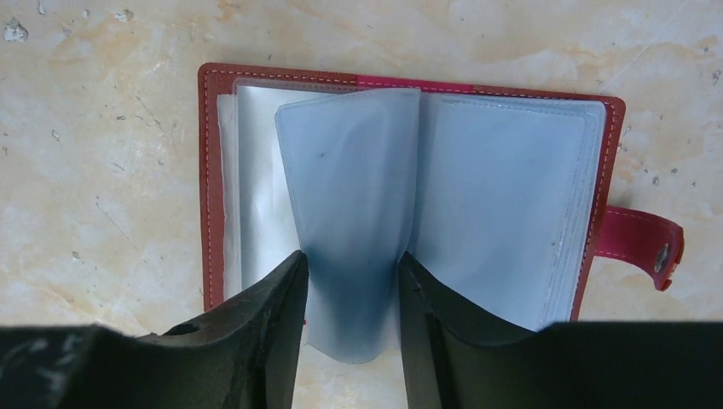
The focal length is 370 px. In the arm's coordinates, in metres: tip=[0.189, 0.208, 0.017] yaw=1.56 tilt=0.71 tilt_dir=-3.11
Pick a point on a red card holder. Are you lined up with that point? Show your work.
Red card holder: pixel (636, 238)
Where the gripper would land if lowered vertically: (351, 257)
Offset right in the image ≈ 0.112 m
Offset up in the image ≈ 0.010 m
Image right, in the arm's axes = (cos(yaw), sin(yaw)) = (cos(1.56), sin(1.56)) = (0.011, 1.000)
Image up, in the arm's axes = (-sin(yaw), cos(yaw)) = (-1.000, 0.011)
Move = offset right · image right + offset up · image up = 0.112 · (0.011, 1.000) + 0.010 · (-1.000, 0.011) = (-0.009, 0.112) m
New position = tip + move = (0.189, 0.208) + (-0.009, 0.112) = (0.180, 0.320) m
Distance to move = √((-0.009)² + 0.112²) = 0.112 m
Lined up (within 0.02 m)? 0.112 ≥ 0.02, so no
